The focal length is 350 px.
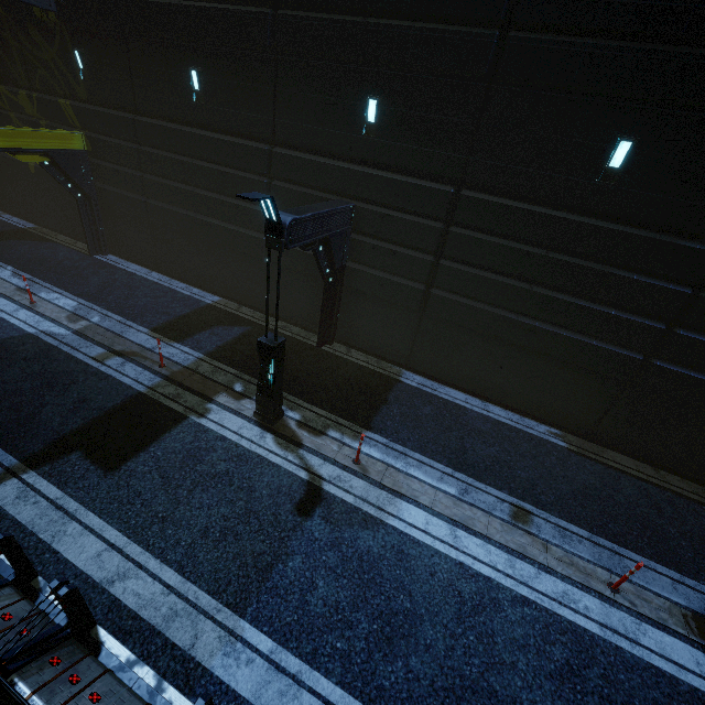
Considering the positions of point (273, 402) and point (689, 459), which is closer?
point (273, 402)

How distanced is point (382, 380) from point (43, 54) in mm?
17861

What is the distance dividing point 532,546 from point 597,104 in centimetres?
964

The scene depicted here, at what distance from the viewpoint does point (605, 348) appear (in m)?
9.42

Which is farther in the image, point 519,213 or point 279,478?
point 519,213

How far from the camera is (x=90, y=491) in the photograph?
7.03 meters

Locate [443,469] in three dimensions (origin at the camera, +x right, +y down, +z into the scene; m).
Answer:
(2.30, 2.97, 8.94)

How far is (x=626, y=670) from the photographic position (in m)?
5.94

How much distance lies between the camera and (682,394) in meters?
9.12

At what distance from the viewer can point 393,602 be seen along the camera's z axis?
20.5 ft

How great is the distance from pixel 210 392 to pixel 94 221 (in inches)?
462

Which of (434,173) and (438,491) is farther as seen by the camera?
(434,173)

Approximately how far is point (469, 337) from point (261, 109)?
9527 millimetres

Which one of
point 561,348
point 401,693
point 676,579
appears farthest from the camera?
point 561,348

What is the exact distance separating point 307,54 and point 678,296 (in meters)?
11.2

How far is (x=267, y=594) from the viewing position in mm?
6031

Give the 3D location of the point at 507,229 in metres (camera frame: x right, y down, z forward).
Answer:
(4.04, -3.20, 9.20)

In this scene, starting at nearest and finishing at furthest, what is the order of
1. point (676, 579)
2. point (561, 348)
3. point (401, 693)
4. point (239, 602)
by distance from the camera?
point (401, 693)
point (239, 602)
point (676, 579)
point (561, 348)

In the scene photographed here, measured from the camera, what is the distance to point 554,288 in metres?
9.39

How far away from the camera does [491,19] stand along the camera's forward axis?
25.0 feet

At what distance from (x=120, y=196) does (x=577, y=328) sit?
17.6 meters

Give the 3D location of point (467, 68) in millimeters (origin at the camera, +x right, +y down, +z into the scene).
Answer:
(2653, -6538, 8125)

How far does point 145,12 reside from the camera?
1081cm
